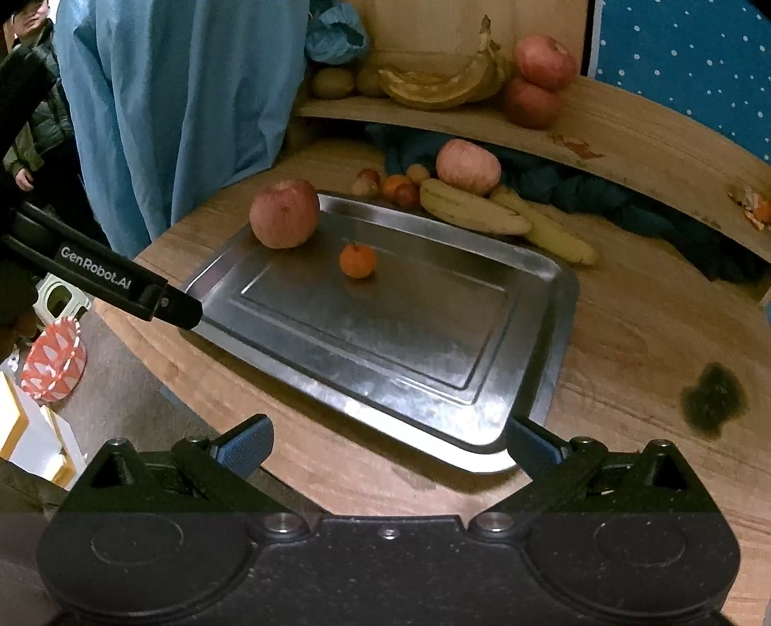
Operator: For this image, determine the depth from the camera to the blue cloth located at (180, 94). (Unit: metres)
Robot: 0.295
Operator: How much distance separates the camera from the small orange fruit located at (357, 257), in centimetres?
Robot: 27.9
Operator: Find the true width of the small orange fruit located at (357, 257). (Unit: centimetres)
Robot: 3.0
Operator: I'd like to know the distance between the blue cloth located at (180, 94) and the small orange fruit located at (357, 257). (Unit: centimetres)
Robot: 30.8
